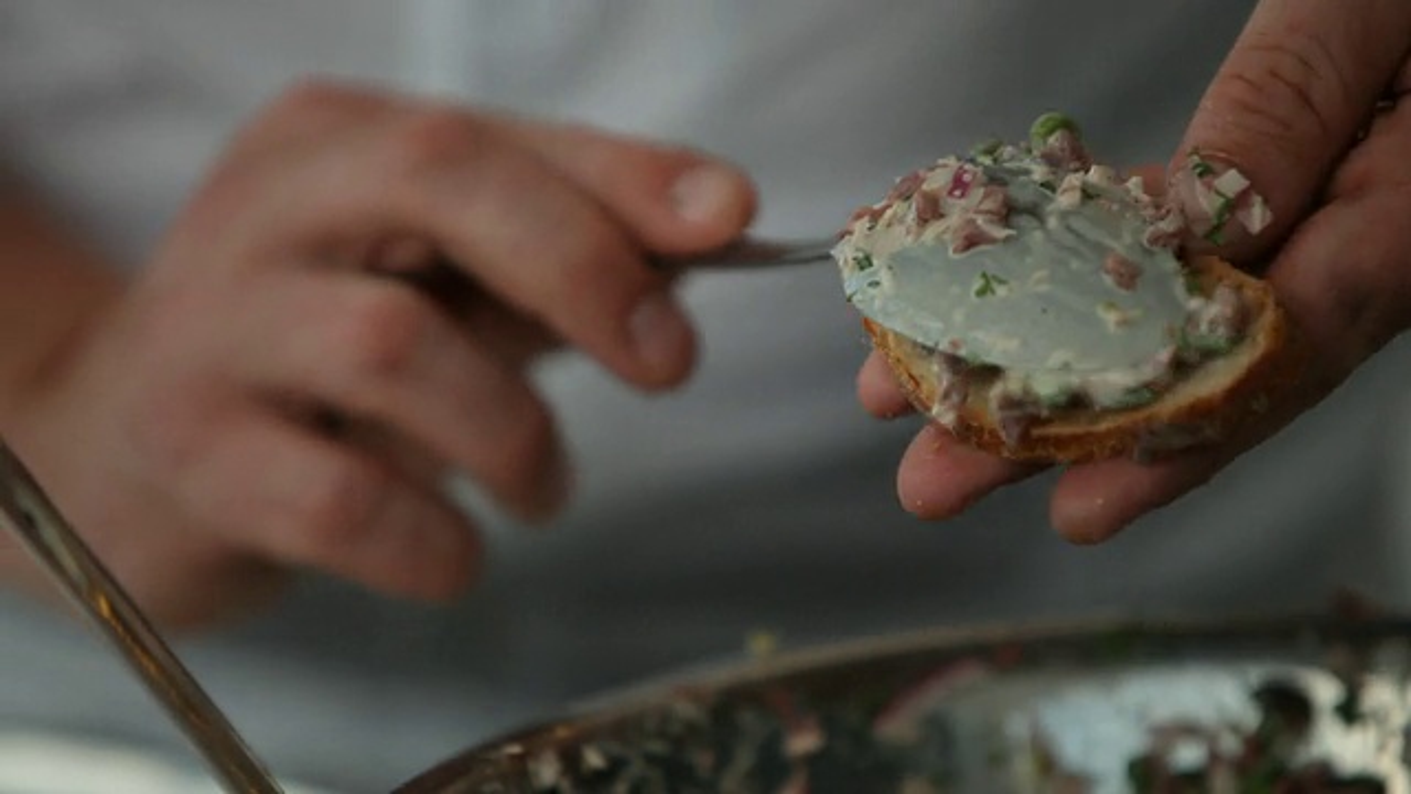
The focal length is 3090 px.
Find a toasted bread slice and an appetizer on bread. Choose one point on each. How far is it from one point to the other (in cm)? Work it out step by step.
Toasted bread slice: at (1147, 424), depth ≈ 52.6 cm
Appetizer on bread: at (1063, 305), depth ≈ 52.3 cm
Offset in the image plane ≈ 2.5 cm
Depth offset = 52.6 - 52.3 = 0.3 cm
Total distance = √(offset in the image plane² + depth offset²) = √(2.5² + 0.3²) = 2.5 cm
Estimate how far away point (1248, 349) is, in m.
0.526
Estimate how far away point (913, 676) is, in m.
0.710
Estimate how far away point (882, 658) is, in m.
0.708
